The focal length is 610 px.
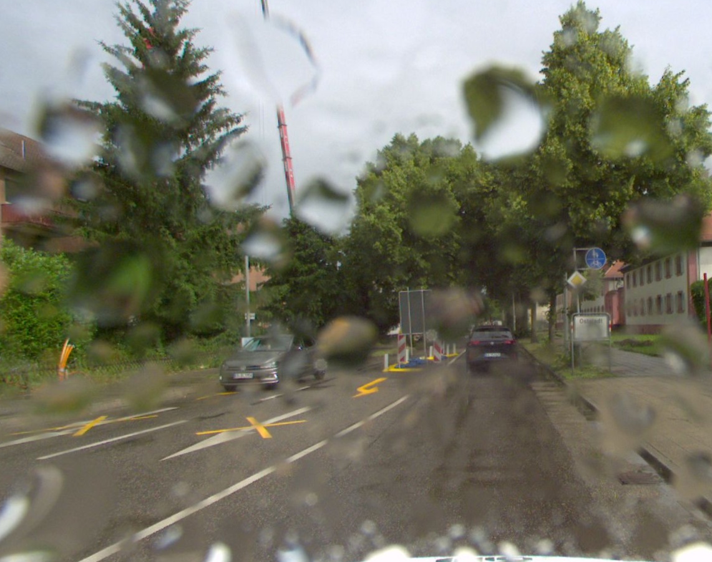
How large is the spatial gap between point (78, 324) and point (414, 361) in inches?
527

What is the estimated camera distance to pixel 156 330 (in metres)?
26.9

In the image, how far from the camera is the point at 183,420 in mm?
10856

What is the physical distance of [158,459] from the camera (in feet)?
24.8

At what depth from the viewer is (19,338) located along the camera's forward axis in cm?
2458

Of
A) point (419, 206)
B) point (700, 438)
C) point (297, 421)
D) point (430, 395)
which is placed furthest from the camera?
point (419, 206)

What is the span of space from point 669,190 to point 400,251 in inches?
921

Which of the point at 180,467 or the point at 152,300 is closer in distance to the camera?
the point at 180,467

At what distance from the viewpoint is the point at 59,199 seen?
95.7 feet

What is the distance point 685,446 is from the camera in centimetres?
637

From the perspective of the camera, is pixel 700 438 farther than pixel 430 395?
No

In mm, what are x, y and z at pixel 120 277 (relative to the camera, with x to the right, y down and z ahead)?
(-10345, 0, 30591)

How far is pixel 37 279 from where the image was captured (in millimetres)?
25418

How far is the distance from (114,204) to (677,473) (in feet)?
97.2

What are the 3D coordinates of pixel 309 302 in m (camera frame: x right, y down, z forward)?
(-3.21, 1.85, 50.57)

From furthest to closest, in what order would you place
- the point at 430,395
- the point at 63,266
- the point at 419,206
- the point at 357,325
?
1. the point at 357,325
2. the point at 419,206
3. the point at 63,266
4. the point at 430,395

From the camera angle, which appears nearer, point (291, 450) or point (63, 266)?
point (291, 450)

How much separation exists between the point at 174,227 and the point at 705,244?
3581cm

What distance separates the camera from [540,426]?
864 cm

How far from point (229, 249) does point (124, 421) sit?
71.5ft

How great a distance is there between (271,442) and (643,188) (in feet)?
43.6

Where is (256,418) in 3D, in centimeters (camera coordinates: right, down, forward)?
(-159, 234, 1069)

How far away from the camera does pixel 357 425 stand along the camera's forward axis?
9.84 meters
